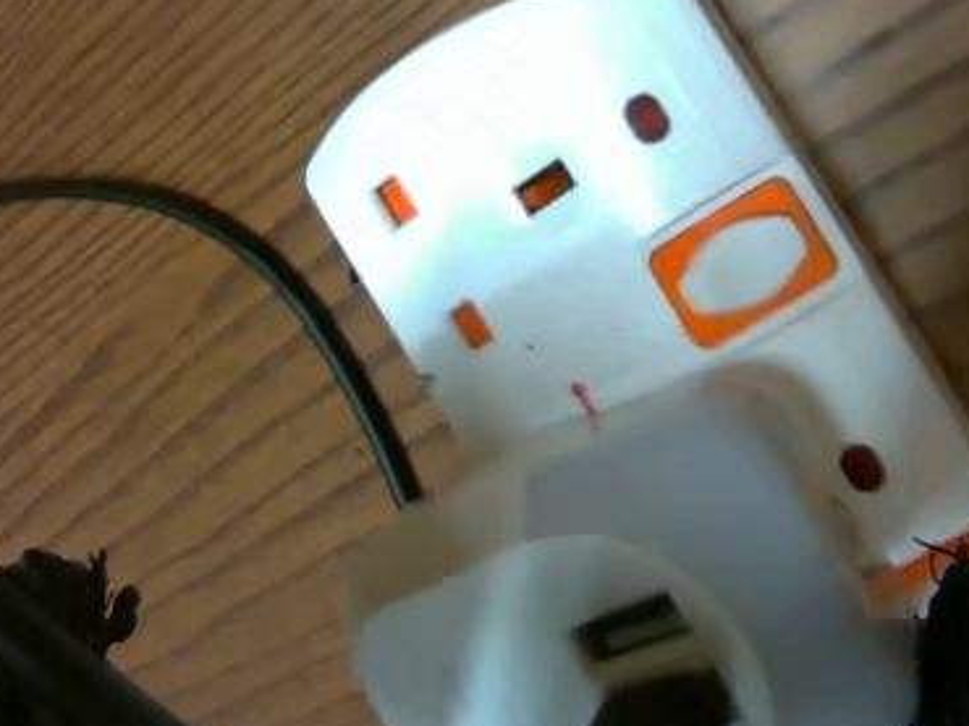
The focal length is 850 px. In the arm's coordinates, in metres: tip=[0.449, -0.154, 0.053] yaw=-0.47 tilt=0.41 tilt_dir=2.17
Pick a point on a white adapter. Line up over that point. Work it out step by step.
White adapter: at (603, 583)
Spot straight below the gripper: (519, 597)
Offset right in the picture: about 0.010 m
Offset up in the picture: about 0.004 m
Picture right, in the arm's axes = (cos(yaw), sin(yaw)) = (cos(-0.47), sin(-0.47)) = (0.892, -0.453)
Picture up, in the arm's axes = (-sin(yaw), cos(yaw)) = (0.453, 0.892)
Move = offset right * picture right + offset up * picture up = 0.010 * (0.892, -0.453) + 0.004 * (0.453, 0.892) = (0.011, -0.001) m
Target = tip + move = (0.449, -0.154) + (0.011, -0.001) = (0.460, -0.155) m
Length of the move = sqrt(0.011^2 + (-0.001)^2) = 0.011 m
Lined up to begin with (within 0.02 m)? 0.011 < 0.02, so yes
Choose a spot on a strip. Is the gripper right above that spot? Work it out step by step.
Strip: at (527, 111)
Spot straight below the gripper: (519, 597)
Offset right in the picture: about -0.012 m
Offset up in the picture: about 0.052 m
Picture right, in the arm's axes = (cos(yaw), sin(yaw)) = (cos(-0.47), sin(-0.47)) = (0.892, -0.453)
Picture up, in the arm's axes = (-sin(yaw), cos(yaw)) = (0.453, 0.892)
Move = offset right * picture right + offset up * picture up = -0.012 * (0.892, -0.453) + 0.052 * (0.453, 0.892) = (0.013, 0.052) m
Target = tip + move = (0.449, -0.154) + (0.013, 0.052) = (0.462, -0.102) m
Length of the move = sqrt(0.013^2 + 0.052^2) = 0.054 m
Lined up (within 0.02 m)? 0.054 >= 0.02, so no
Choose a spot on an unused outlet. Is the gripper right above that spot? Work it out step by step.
Unused outlet: at (540, 190)
Spot straight below the gripper: (519, 597)
Offset right in the picture: about -0.010 m (measured in the arm's xy plane; from this camera angle, the point appears right of the landing spot)
Offset up in the picture: about 0.042 m
Picture right, in the arm's axes = (cos(yaw), sin(yaw)) = (cos(-0.47), sin(-0.47)) = (0.892, -0.453)
Picture up, in the arm's axes = (-sin(yaw), cos(yaw)) = (0.453, 0.892)
Move = offset right * picture right + offset up * picture up = -0.010 * (0.892, -0.453) + 0.042 * (0.453, 0.892) = (0.010, 0.042) m
Target = tip + move = (0.449, -0.154) + (0.010, 0.042) = (0.459, -0.112) m
Length of the move = sqrt(0.010^2 + 0.042^2) = 0.043 m
Lined up (within 0.02 m)? 0.043 >= 0.02, so no
